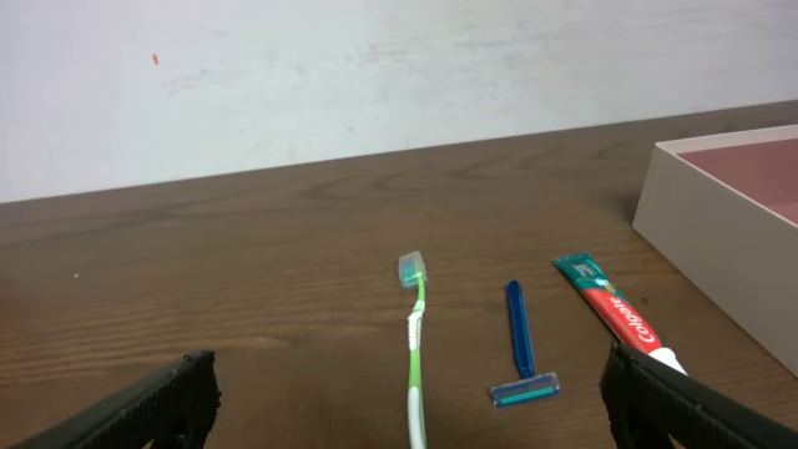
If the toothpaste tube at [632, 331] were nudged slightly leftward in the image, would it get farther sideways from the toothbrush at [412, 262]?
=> no
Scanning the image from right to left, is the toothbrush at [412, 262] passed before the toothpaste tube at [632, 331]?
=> no
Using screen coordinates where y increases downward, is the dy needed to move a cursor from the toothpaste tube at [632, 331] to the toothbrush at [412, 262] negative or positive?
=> negative
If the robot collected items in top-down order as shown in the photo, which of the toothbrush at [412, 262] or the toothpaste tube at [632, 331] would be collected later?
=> the toothpaste tube
